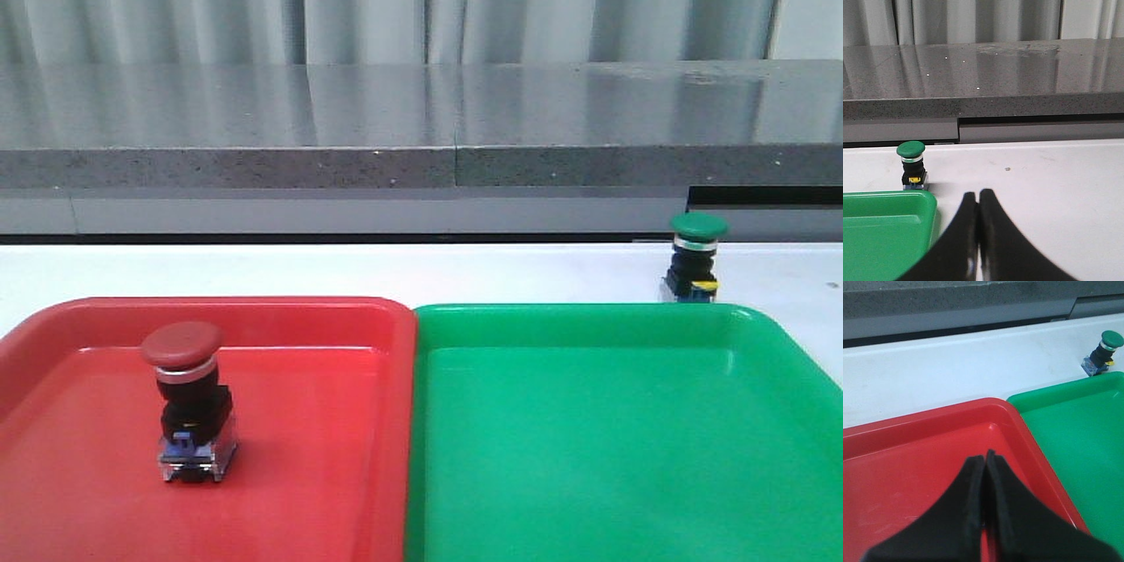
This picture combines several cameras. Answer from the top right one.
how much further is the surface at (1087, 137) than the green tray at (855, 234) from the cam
212 mm
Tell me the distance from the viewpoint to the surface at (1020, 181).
452 mm
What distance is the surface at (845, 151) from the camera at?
547 mm
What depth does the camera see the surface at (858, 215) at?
383 mm
